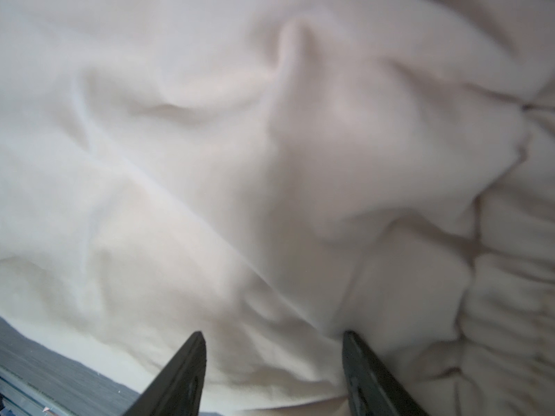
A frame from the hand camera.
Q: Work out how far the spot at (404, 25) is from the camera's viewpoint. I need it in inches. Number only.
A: 2.5
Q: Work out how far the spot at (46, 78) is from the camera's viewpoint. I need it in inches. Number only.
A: 4.3
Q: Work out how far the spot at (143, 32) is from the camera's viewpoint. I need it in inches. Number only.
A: 3.4
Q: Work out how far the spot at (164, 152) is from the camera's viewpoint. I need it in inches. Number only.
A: 3.6
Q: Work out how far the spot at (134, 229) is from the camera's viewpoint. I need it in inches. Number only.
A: 4.4
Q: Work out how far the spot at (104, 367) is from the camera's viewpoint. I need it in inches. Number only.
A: 5.6
